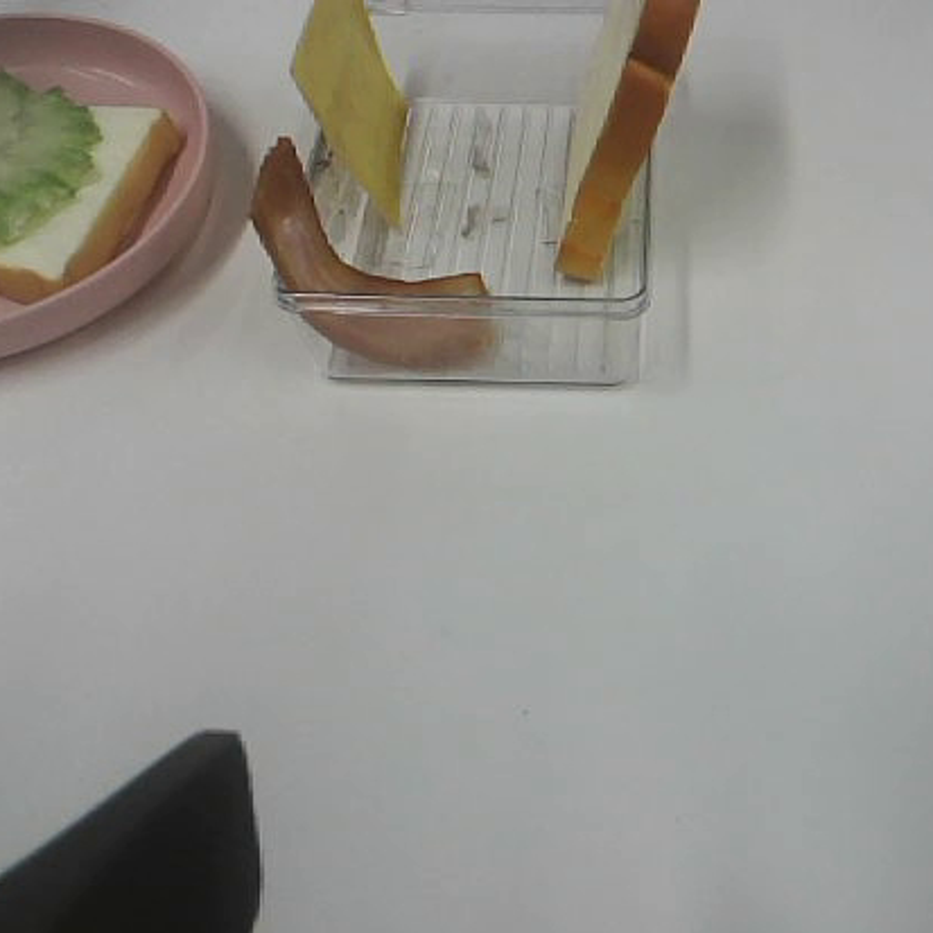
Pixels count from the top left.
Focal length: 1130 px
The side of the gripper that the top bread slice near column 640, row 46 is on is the right.
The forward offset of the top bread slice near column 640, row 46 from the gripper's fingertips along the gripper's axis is 11.9 inches.
